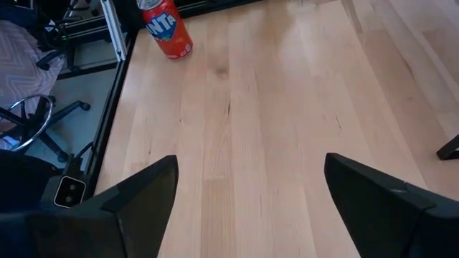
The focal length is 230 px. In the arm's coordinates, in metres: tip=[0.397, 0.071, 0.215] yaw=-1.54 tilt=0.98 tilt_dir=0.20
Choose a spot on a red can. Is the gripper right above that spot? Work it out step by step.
Red can: pixel (165, 24)
Going straight down, the gripper lands at: (281, 240)
Gap right in the image ≈ -0.157 m
Gap up in the image ≈ 0.343 m
Image right, in the arm's axes = (cos(yaw), sin(yaw)) = (cos(-1.54), sin(-1.54)) = (0.031, -1.000)
Image up, in the arm's axes = (-sin(yaw), cos(yaw)) = (1.000, 0.031)
Move = gap right · image right + gap up · image up = -0.157 · (0.031, -1.000) + 0.343 · (1.000, 0.031) = (0.338, 0.168) m
New position = tip + move = (0.397, 0.071) + (0.338, 0.168) = (0.735, 0.239) m
Distance to move = √(0.338² + 0.168²) = 0.377 m
Lined up (within 0.02 m)? 0.377 ≥ 0.02, so no
